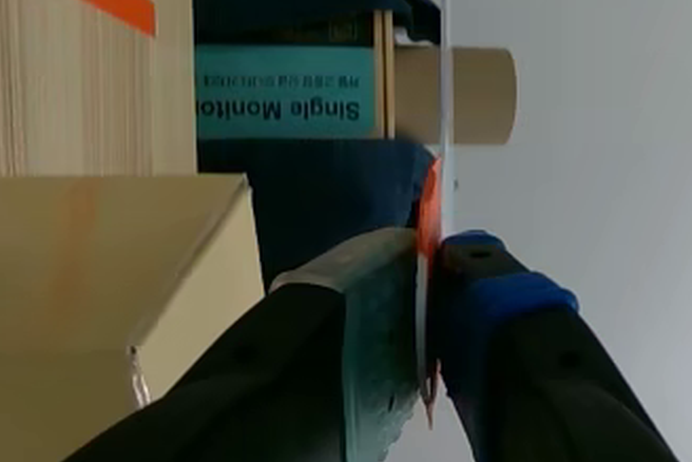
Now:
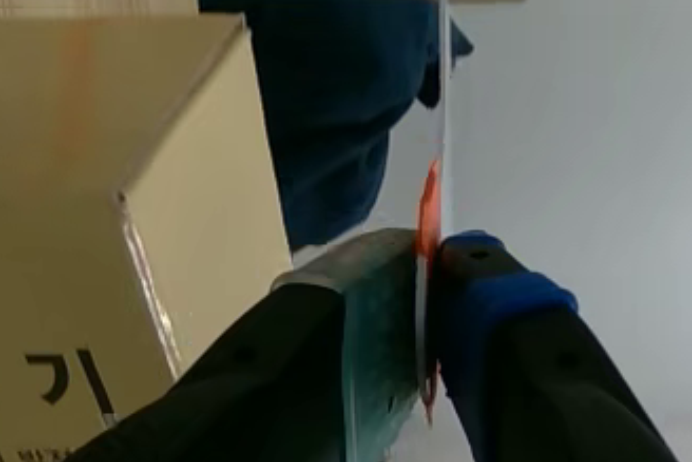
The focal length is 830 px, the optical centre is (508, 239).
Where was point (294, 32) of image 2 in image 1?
[286, 172]
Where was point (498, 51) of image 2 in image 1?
[482, 184]
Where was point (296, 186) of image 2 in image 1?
hidden
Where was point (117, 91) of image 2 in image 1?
[128, 249]
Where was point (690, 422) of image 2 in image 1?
out of view
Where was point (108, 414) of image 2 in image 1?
out of view
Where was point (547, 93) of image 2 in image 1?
[530, 224]
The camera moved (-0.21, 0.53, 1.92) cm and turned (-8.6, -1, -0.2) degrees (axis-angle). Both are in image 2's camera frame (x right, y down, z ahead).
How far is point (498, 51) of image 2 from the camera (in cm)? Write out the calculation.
Match in image 1: (482, 184)
Lens distortion: small
Without the rotation = (482, 184) rotated by (8.6, 1, 0.2) degrees = (497, 57)
Parallax in y = 57 − 51 = 6 px, too small to triangulate
Depth ≈ 128.5 cm
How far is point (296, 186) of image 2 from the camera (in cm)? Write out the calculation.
Match in image 1: hidden, so can't triangulate
Depth ≈ 63.1 cm
